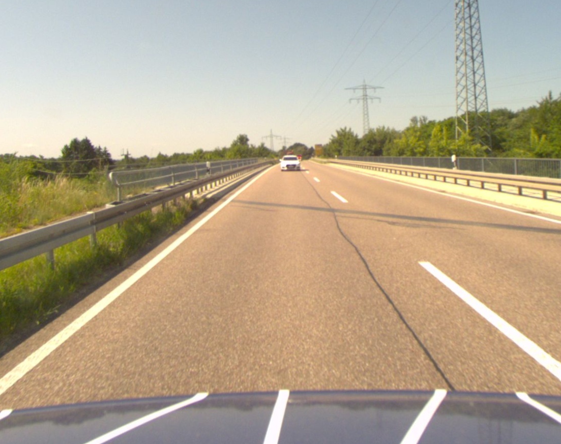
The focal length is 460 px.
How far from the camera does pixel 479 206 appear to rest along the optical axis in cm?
1323

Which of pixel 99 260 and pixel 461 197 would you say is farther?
pixel 461 197

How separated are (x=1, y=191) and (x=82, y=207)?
7221 mm

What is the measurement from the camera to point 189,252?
834cm

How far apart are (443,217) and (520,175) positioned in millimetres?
5849

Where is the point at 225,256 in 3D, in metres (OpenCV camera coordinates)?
(-0.90, 0.54, 7.92)

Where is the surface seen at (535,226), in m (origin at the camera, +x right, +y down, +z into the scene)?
(5.47, 0.08, 9.95)

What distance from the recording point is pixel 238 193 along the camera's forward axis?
19.8 meters

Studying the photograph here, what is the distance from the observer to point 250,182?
2729cm

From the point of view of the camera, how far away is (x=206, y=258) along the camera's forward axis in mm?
7835

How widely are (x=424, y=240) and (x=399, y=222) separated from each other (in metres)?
2.18

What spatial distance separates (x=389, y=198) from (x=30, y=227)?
35.8 ft

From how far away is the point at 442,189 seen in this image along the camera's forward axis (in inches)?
722

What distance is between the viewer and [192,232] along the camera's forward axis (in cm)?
1033

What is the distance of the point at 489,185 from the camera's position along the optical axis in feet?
59.1

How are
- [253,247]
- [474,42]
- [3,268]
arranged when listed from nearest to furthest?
[3,268] → [253,247] → [474,42]

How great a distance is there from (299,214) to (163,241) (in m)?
4.47

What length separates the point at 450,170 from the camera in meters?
22.0

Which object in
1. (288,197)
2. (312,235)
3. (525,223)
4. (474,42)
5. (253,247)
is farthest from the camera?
(474,42)

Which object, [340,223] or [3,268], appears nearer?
[3,268]

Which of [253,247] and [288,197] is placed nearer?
[253,247]

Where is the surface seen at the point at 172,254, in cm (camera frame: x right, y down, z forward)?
(-185, 53, 812)

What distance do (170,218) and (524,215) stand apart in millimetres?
8611
